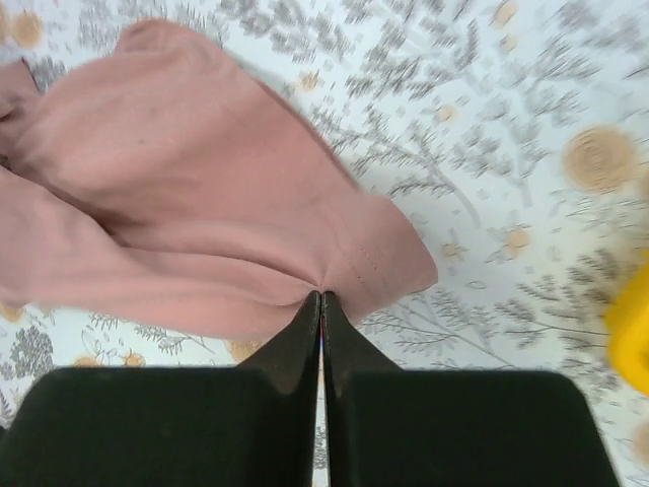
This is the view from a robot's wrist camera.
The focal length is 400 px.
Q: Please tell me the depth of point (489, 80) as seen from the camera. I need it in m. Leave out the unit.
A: 0.250
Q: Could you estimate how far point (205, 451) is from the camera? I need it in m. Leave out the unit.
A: 0.030
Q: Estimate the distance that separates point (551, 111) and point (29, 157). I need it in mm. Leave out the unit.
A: 370
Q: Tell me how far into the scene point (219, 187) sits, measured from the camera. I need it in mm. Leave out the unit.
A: 286
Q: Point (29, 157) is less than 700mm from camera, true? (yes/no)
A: Yes.
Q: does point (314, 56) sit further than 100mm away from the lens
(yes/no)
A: Yes.
